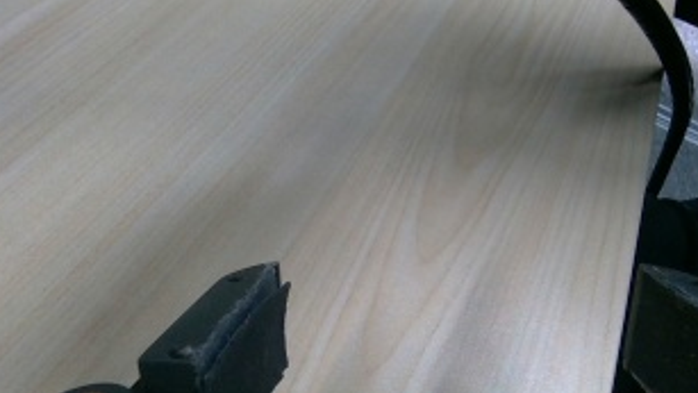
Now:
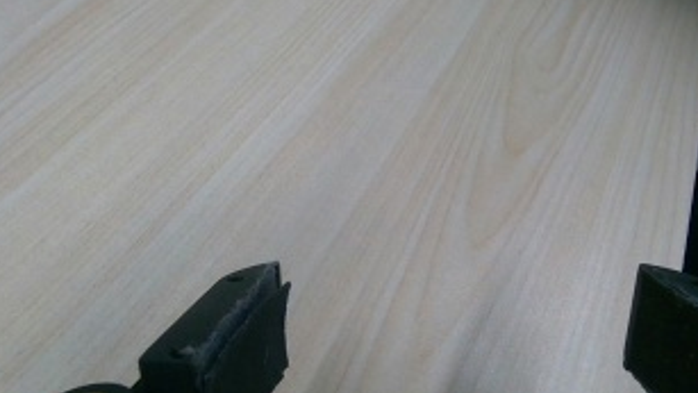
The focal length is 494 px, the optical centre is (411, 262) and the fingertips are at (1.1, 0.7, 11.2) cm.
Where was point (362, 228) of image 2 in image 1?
[311, 245]
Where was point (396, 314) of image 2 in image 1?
[343, 331]
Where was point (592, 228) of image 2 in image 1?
[541, 241]
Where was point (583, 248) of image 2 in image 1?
[532, 261]
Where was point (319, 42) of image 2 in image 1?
[273, 60]
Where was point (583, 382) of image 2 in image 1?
out of view
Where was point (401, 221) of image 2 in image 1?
[350, 237]
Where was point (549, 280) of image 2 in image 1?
[497, 293]
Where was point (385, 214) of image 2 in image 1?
[334, 231]
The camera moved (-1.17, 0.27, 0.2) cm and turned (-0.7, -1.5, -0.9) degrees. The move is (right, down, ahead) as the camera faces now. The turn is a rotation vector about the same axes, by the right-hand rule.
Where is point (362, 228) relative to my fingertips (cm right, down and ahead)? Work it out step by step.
Same point in image 1: (311, 245)
Lens distortion: small
Without the rotation = (311, 245) rotated by (0.7, 1.5, 0.9) degrees = (325, 238)
Parallax in x = 325 - 362 = -37 px
Pixels from centre = 325 - 411 = -86 px
Depth = (focal length · move right - pixels from centre · move ahead) / parallax = (494 · (-1.17) - (-86) · 0.2) / (-37) = (-577.98 - (-17.2)) / (-37) = -560.78 / (-37) = 15.2 cm
Right of the camera = (x - centre x) · depth / focal length = (362 - 411) · 15.2 / 494 = -1.5 cm
Down from the camera = (y - centre y) · depth / focal length = (228 - 262) · 15.2 / 494 = -1.0 cm
Offset = (right, down, depth) - fingertips = (-1.5, -1.0, 15.2) - (1.1, 0.7, 11.2) = (-2.6, -1.7, 4.0) cm
Is that point where the fingertips would close? no
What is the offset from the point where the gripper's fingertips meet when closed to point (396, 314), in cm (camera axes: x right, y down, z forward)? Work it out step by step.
Same point in image 1: (343, 331)
Lens distortion: small
Without the rotation = (343, 331) rotated by (0.7, 1.5, 0.9) degrees = (355, 324)
Parallax in x = 355 - 396 = -41 px
Pixels from centre = 355 - 411 = -56 px
Depth = (focal length · move right - pixels from centre · move ahead) / parallax = (494 · (-1.17) - (-56) · 0.2) / (-41) = (-577.98 - (-11.2)) / (-41) = -566.78 / (-41) = 13.8 cm
Right of the camera = (x - centre x) · depth / focal length = (396 - 411) · 13.8 / 494 = -0.4 cm
Down from the camera = (y - centre y) · depth / focal length = (314 - 262) · 13.8 / 494 = 1.5 cm
Offset = (right, down, depth) - fingertips = (-0.4, 1.5, 13.8) - (1.1, 0.7, 11.2) = (-1.5, 0.8, 2.6) cm
Is that point where the fingertips would close? no
